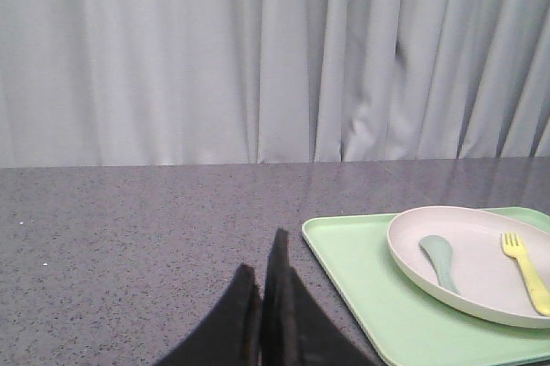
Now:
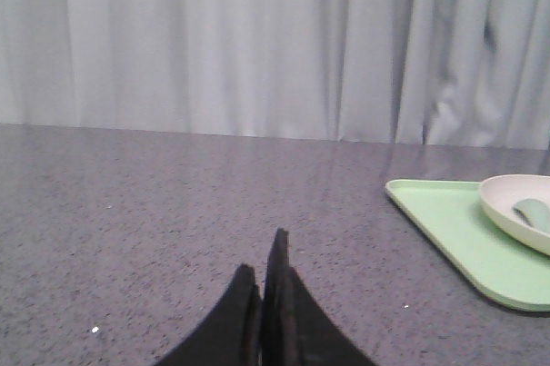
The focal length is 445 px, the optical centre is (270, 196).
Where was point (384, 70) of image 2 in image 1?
[299, 92]
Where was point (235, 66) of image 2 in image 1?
[145, 94]
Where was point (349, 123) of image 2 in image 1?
[269, 145]
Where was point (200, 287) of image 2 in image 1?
out of view
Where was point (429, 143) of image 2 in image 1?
[347, 159]
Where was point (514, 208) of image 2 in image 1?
[419, 245]
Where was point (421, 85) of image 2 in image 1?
[336, 105]
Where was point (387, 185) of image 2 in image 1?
[304, 226]
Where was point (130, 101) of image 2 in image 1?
[29, 136]
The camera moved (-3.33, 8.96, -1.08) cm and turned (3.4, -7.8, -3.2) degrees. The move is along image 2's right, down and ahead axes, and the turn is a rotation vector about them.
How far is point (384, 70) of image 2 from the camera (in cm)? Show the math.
In image 1: (299, 92)
Lens distortion: small
Corrected for the turn = (299, 92) rotated by (-3.4, 7.8, 3.2) degrees = (365, 121)
Parallax in y = 121 − 70 = 51 px
Pixels from centre = 121 − 196 = -75 px
Depth = (focal length × move down − pixels from centre × move ahead) ÷ parallax = (445 × 8.96 − (-75) × (-1.08)) ÷ 51 = (3987.2 − 81) ÷ 51 = 3906.2 ÷ 51 = 76.6 cm
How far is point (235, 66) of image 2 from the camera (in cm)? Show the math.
In image 1: (145, 94)
Lens distortion: small
Corrected for the turn = (145, 94) rotated by (-3.4, 7.8, 3.2) degrees = (214, 119)
Parallax in y = 119 − 66 = 53 px
Pixels from centre = 119 − 196 = -77 px
Depth = (focal length × move down − pixels from centre × move ahead) ÷ parallax = (445 × 8.96 − (-77) × (-1.08)) ÷ 53 = (3987.2 − 83.16) ÷ 53 = 3904.04 ÷ 53 = 73.7 cm
